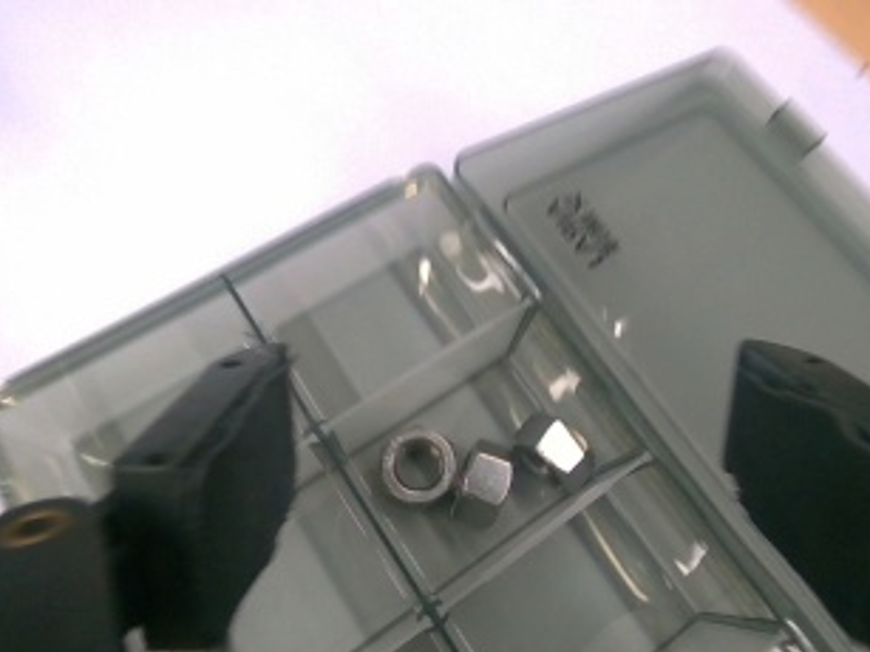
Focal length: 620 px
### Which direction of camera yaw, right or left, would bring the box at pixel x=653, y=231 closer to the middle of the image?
Right

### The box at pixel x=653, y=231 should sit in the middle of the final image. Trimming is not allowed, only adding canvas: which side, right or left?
Right

